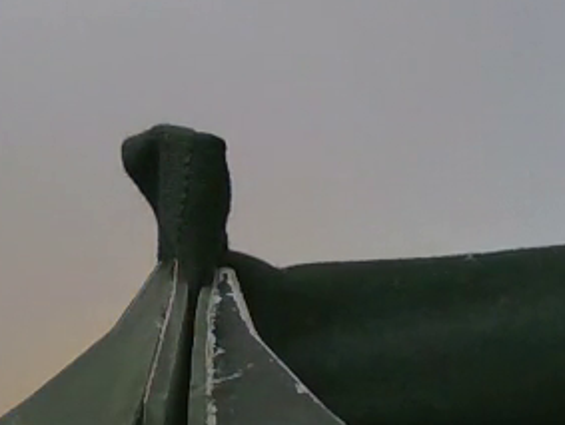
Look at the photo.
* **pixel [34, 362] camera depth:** 78 cm
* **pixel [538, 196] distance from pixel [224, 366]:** 68 cm
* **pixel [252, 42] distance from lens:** 64 cm
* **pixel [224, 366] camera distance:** 10 cm
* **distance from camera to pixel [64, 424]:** 8 cm
